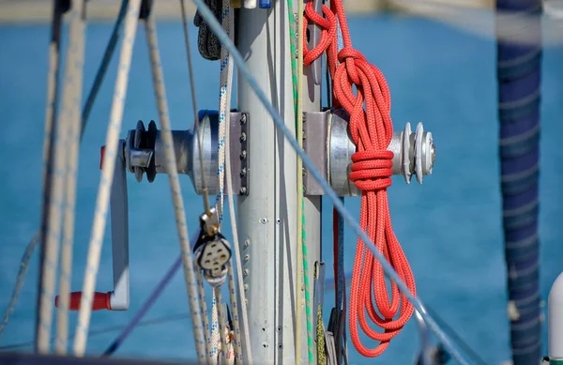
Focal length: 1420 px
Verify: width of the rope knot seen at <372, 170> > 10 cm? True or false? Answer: False
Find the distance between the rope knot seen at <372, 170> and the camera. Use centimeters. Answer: Approx. 209.3 cm
